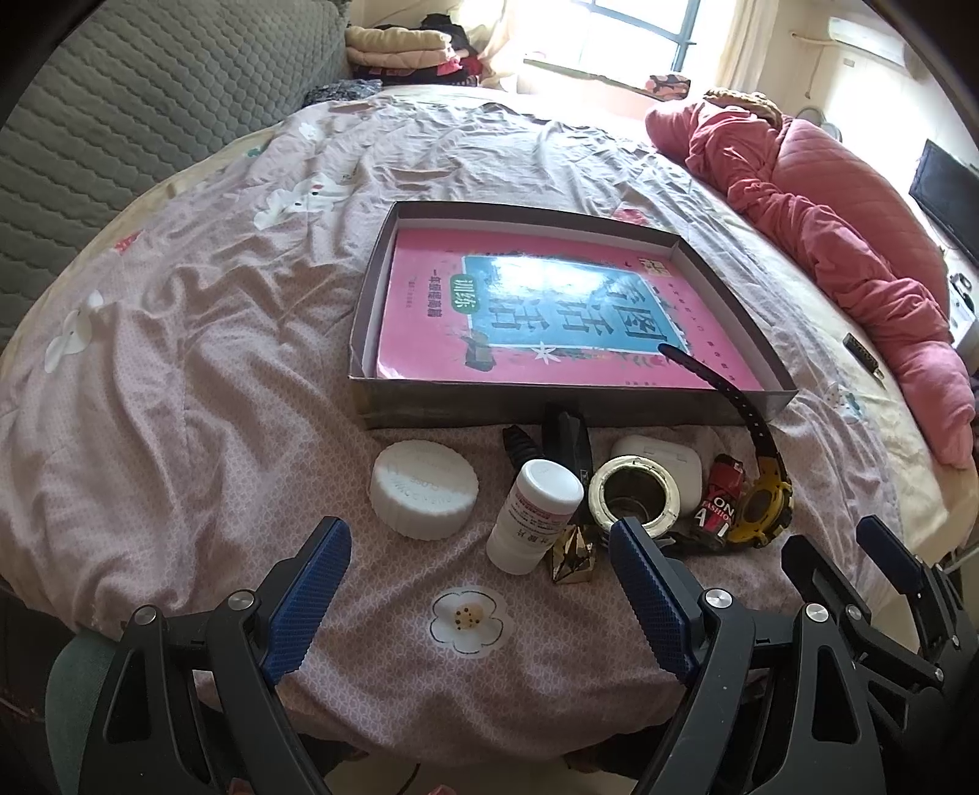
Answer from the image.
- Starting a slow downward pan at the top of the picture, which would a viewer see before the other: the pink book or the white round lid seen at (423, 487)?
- the pink book
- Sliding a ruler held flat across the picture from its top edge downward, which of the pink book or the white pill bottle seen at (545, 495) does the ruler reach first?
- the pink book
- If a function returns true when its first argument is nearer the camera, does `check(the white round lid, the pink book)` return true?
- yes
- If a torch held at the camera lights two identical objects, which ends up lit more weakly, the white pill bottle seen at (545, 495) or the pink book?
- the pink book
